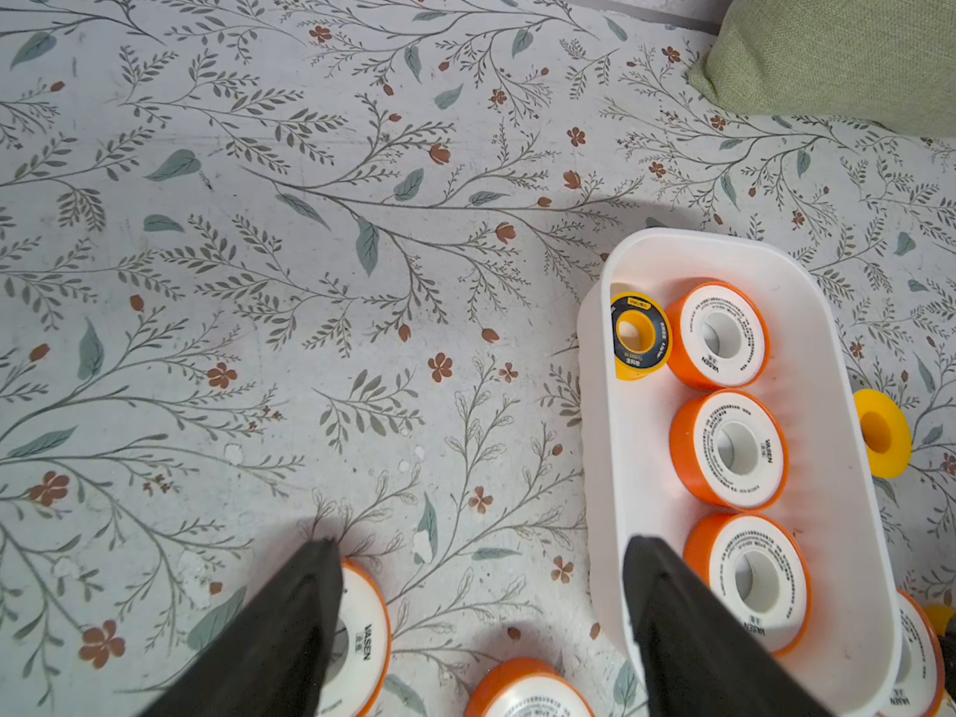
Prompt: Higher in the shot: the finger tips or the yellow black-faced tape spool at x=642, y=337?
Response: The yellow black-faced tape spool at x=642, y=337.

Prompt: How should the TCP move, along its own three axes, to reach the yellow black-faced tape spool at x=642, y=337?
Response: Right 10.2 cm, down 7.6 cm and forward 21.3 cm.

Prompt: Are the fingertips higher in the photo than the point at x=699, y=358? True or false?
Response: False.

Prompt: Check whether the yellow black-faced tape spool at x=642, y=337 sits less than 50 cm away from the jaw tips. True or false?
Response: True.

